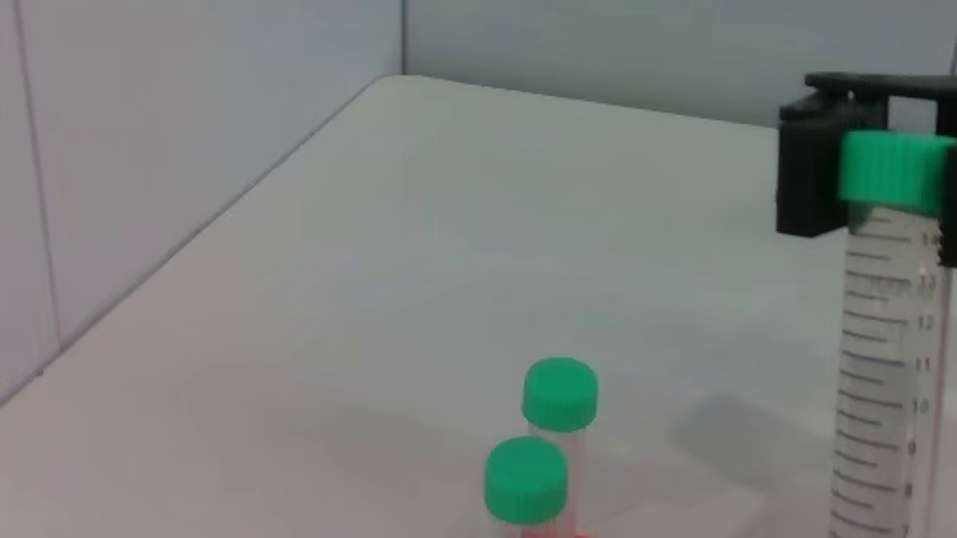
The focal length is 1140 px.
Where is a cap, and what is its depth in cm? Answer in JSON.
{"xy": [561, 384], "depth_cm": 31.4}
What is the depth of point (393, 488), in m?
0.438
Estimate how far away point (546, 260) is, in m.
0.602
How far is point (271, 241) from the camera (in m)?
0.593
